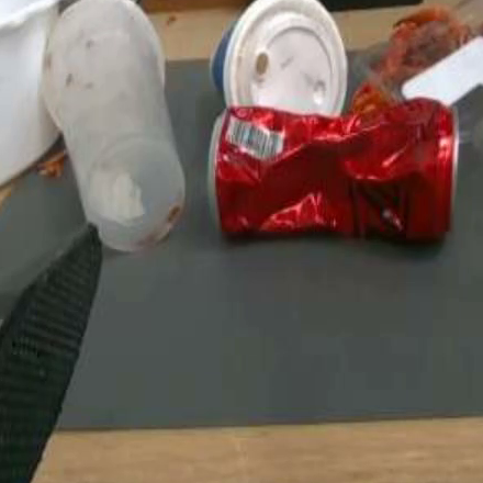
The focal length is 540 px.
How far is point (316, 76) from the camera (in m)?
0.37
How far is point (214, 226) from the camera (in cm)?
33.2
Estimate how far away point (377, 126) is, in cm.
29.1
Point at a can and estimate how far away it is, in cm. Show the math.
Location: (336, 172)
Edges: (214, 171), (455, 171)
Size in pixels = 455 − 214 = 241 px
Physical size ≈ 12.6 cm
Depth = focal length × physical size ÷ size in pixels = 540 × 12.6 ÷ 241 = 28.2 cm
